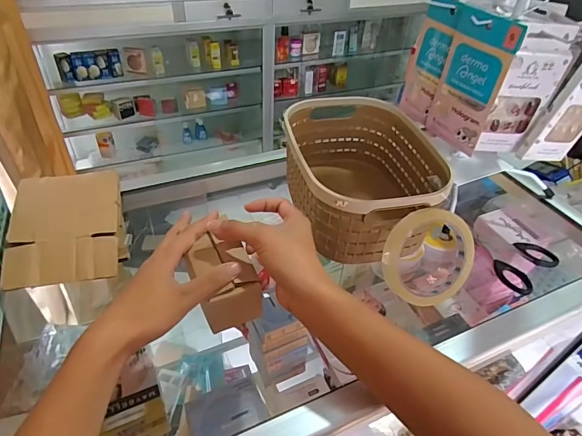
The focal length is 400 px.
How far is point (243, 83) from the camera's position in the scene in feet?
6.135

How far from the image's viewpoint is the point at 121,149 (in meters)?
1.832

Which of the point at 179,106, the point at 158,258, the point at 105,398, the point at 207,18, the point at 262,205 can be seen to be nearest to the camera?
the point at 105,398

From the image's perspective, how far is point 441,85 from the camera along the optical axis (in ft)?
1.551

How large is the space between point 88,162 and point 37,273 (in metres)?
1.755

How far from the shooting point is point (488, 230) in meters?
0.577

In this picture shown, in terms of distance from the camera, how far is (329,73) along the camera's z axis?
6.607 feet

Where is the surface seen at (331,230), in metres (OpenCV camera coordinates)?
(0.042, 0.013, 0.411)

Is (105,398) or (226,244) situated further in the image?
(226,244)

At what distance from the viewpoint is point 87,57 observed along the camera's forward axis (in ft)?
5.074

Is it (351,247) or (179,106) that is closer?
(351,247)

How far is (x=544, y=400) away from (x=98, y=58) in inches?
69.45

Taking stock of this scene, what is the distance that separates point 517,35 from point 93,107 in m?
1.711

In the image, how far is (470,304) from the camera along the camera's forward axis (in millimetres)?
632

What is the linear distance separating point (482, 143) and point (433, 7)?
0.169 metres

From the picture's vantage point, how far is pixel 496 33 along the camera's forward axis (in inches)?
15.52

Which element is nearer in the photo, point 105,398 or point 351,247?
point 105,398

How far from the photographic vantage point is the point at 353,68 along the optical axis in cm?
235.5

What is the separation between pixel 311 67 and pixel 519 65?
66.16 inches

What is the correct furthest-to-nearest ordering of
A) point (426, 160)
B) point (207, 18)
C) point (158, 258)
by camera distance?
point (207, 18) > point (426, 160) > point (158, 258)

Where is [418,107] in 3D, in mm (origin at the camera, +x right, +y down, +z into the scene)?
(166, -144, 515)

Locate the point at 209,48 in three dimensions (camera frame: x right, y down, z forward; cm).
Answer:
(-35.5, -73.8, 172.5)

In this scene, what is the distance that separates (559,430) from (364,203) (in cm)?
143.1
